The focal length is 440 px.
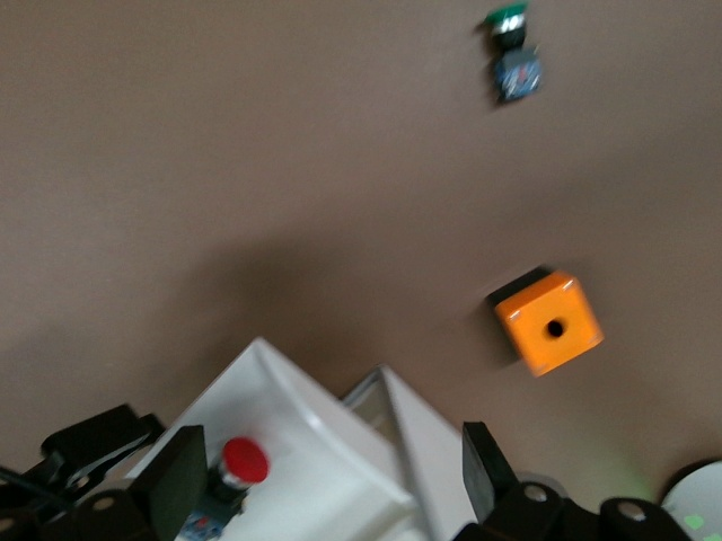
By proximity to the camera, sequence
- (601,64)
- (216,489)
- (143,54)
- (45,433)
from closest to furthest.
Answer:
(216,489)
(143,54)
(601,64)
(45,433)

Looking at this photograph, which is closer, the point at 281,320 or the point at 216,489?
the point at 216,489

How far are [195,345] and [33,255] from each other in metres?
0.18

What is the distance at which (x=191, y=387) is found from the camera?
0.48m

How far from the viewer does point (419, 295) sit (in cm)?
47.6

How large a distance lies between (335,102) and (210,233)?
0.18 metres

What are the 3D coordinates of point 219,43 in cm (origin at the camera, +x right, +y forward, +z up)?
(-13.4, 40.1, 21.2)

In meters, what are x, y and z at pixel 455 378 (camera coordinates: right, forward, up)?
(0.106, 0.504, -0.122)

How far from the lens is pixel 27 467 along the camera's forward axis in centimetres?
50.1

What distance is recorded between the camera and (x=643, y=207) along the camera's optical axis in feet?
1.54

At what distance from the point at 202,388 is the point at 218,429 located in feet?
0.60

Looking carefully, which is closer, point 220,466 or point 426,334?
point 220,466

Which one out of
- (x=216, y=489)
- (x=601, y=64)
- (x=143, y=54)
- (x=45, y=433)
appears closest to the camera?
(x=216, y=489)

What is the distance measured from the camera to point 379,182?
443 mm

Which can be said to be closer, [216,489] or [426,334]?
[216,489]

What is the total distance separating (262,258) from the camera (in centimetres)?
45.4

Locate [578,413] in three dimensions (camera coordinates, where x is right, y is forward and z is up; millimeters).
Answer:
(262, 529, -172)

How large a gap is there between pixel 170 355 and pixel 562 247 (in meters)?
0.44

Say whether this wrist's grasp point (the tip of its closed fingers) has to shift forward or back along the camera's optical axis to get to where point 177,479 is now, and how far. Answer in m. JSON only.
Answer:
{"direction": "back", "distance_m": 0.038}

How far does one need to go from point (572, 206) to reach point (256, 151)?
33.3 cm

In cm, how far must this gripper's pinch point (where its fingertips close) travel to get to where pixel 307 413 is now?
12.9

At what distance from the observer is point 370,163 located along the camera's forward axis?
438 millimetres

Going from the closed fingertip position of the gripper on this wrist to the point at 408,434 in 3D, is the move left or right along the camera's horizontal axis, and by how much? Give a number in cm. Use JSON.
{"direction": "right", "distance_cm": 4.8}

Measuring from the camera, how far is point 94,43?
394 millimetres

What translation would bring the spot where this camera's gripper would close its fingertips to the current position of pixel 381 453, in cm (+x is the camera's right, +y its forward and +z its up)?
(2.4, 15.6, -7.3)

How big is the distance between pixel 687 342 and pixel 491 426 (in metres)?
0.25

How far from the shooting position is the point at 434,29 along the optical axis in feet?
1.35
